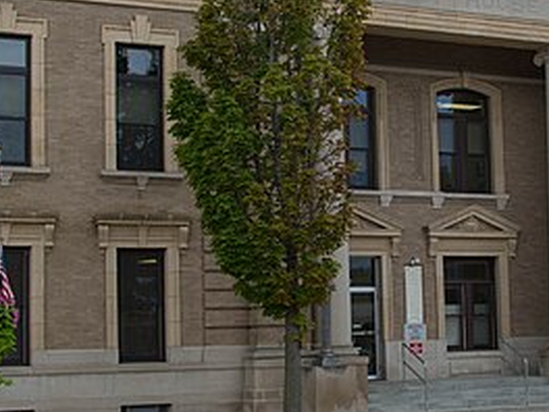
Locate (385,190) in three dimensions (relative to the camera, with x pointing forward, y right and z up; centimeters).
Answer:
(2990, 257, 36)

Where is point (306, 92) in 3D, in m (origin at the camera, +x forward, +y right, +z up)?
(21.87, 0.54, 1.91)

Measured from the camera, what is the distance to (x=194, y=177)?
2207cm

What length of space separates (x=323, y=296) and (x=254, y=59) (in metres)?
4.23

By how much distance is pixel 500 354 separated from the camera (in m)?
30.5

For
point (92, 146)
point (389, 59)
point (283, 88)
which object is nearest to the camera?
point (283, 88)

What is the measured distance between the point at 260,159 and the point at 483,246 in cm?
1033

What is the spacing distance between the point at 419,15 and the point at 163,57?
576 cm

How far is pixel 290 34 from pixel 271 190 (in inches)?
108

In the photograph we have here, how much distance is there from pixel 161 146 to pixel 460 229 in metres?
8.16

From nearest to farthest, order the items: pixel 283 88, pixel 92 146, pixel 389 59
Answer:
pixel 283 88
pixel 92 146
pixel 389 59

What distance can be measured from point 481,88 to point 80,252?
37.3 ft

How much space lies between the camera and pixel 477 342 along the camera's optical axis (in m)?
30.8

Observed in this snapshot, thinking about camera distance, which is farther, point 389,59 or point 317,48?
point 389,59

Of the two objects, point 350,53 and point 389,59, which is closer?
point 350,53

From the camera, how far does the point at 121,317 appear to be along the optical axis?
25.4m

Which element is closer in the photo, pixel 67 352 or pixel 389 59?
pixel 67 352

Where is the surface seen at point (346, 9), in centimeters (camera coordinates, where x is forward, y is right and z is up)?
(2246, 125, 342)

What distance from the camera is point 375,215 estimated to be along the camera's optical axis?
2962 cm

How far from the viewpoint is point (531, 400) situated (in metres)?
28.3

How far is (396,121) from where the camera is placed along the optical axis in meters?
30.4

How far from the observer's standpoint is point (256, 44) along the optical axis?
73.7ft

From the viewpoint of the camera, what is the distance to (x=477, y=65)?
31.2 m
